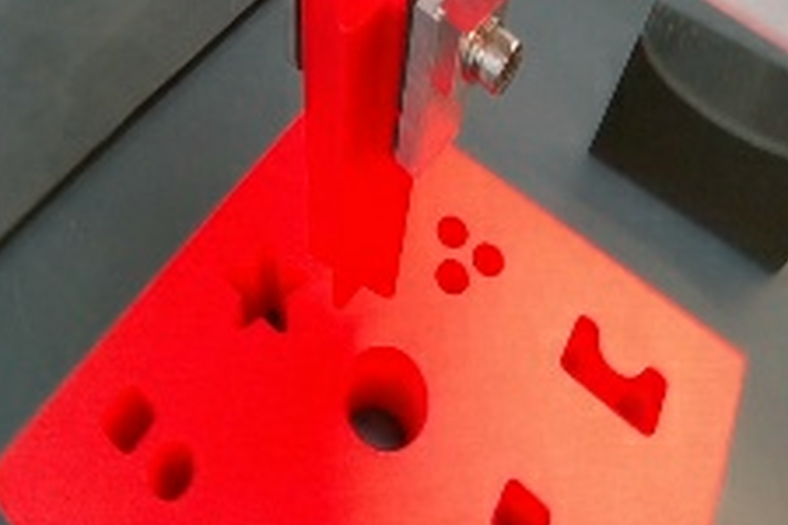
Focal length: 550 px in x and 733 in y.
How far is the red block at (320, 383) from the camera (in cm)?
23.8
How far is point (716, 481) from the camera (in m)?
0.22
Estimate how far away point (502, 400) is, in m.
0.23
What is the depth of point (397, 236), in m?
0.18
